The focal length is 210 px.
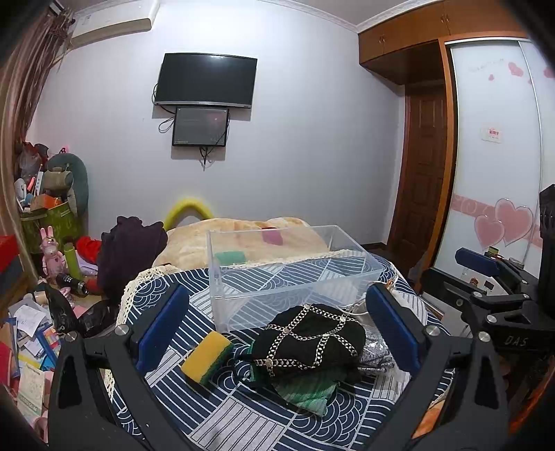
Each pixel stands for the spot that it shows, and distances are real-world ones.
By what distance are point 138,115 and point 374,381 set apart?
1.818 meters

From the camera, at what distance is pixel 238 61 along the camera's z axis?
1.241 metres

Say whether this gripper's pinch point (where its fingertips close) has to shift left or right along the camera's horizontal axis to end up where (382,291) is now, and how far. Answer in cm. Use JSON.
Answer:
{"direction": "right", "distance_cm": 5.6}

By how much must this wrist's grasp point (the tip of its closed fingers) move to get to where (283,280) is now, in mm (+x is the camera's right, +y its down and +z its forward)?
(9, 64, 235)

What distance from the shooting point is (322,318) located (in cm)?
23.4

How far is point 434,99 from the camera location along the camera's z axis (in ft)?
4.778

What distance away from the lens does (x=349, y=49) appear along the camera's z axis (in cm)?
152.1

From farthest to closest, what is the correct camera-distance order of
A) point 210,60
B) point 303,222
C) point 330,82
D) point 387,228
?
point 387,228 > point 330,82 > point 210,60 > point 303,222

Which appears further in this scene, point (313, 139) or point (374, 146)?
point (374, 146)

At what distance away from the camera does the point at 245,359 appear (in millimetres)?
194

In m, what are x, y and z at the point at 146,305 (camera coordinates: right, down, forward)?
(-0.203, 0.125, 0.267)

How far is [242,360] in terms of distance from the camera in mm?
196

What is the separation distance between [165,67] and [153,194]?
980 millimetres

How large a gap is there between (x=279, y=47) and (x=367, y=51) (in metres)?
0.905

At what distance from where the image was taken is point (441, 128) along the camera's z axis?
1466 mm

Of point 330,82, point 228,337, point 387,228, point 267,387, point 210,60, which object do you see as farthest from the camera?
point 387,228

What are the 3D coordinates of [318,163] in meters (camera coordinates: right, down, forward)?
(0.354, -0.537, 1.806)

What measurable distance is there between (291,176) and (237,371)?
1.662m

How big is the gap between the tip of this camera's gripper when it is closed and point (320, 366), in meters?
0.108

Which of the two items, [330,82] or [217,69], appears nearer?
[217,69]

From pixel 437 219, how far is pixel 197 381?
150.1 centimetres

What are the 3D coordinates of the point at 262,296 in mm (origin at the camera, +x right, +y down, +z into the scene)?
(-18, 83, 237)

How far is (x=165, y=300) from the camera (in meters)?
0.087

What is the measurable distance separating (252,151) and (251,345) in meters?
1.551

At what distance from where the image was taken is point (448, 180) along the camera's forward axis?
101.3 cm

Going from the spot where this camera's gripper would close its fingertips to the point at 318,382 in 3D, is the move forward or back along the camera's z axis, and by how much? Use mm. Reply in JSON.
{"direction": "forward", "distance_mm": 42}

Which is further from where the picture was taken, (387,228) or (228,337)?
(387,228)
